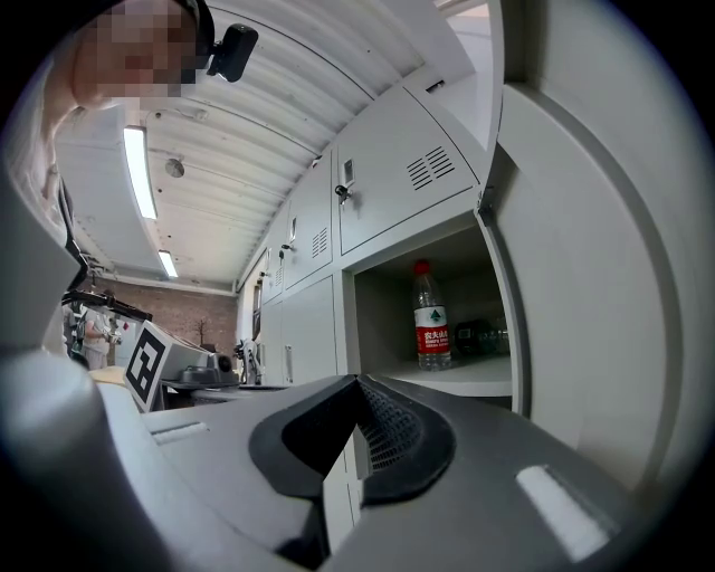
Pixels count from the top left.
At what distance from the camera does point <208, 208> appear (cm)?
161.4

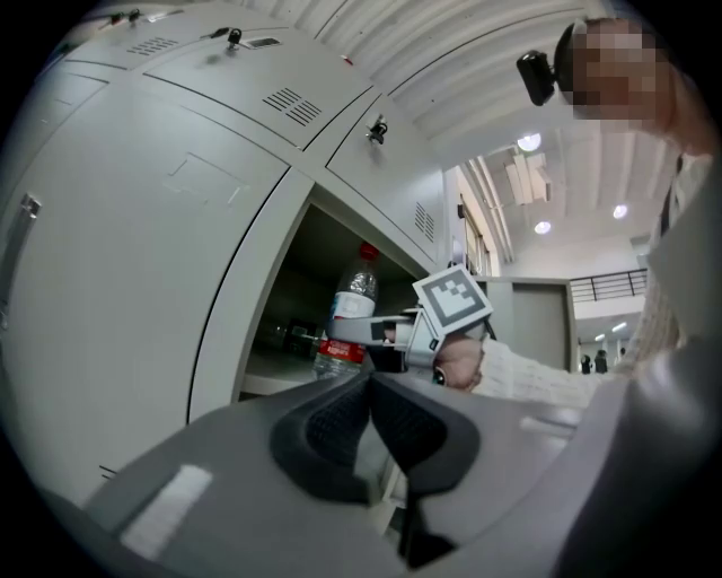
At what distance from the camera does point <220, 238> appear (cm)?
10.5

